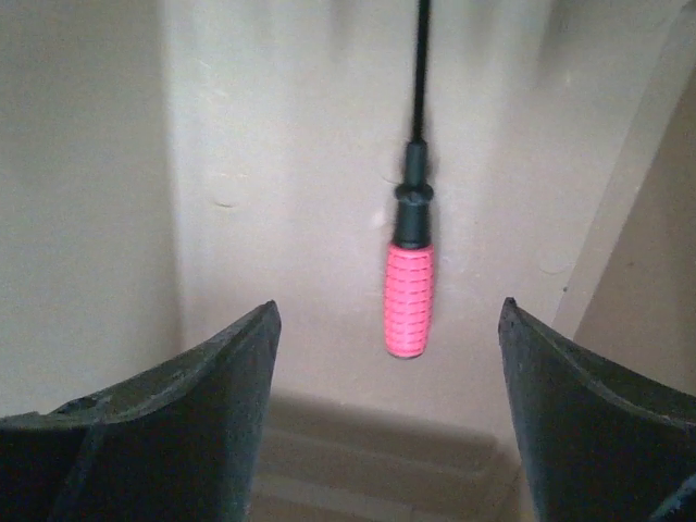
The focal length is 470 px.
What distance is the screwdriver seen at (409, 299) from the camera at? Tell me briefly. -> Roughly 0.202 m from the viewpoint.
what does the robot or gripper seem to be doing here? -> it looks like it's lining up to pick up the tool with the pinkish-red handle, or has just let it go.
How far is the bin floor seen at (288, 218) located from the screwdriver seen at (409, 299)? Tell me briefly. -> I'd say 0.065 m.
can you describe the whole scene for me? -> the camera looks down into a pale, slightly scuffed bin with raised walls. a thin black rod with a black collar and a bumpy pinkish-red end lies on the bottom, running out of view at the top. two dark gripper fingers reach in from the lower left and lower right, and the image is a bit blurry.
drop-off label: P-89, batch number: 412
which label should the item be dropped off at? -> it should go to P-89.
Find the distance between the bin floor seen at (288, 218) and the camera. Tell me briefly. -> About 0.215 m.
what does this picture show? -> a tool with a thin black shaft and a textured pinkish-red grip lies in a pale bin, with two dark gripper fingers at the bottom of the view.
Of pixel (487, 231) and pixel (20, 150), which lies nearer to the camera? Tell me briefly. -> Pixel (20, 150) is closest.
